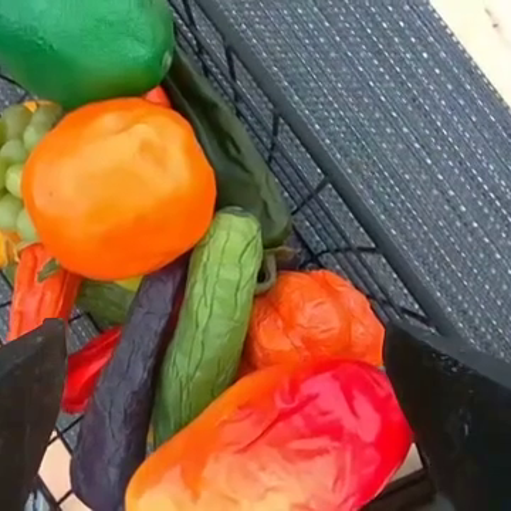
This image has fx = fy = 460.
To be in the horizontal centre of the wrist-camera image, the round orange toy fruit seen at x=118, y=176 would need to be nudged to the right.
Looking at the image, the green round fruit seen at x=84, y=51 is positioned relative to the round orange toy fruit seen at x=118, y=176 in this vertical direction: up.
